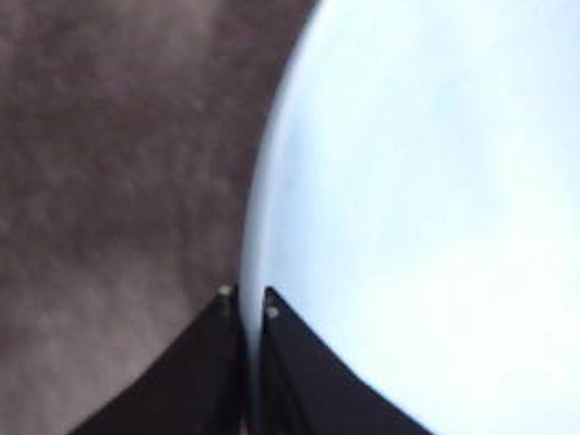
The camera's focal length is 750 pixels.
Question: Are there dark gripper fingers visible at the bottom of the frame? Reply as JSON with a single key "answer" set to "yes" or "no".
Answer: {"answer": "yes"}

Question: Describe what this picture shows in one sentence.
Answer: A close-up wrist-camera view of a dark gripper at the curved rim of a pale blue, plate-like object, with a blurry dark brown surface to the left.

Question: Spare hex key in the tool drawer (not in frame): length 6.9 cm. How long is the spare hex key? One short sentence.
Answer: The spare hex key is 6.9 cm long.

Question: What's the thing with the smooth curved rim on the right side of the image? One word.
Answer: Plate

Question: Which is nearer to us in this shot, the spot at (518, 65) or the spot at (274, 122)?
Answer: The spot at (274, 122)

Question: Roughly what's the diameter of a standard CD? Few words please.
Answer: About 12 cm

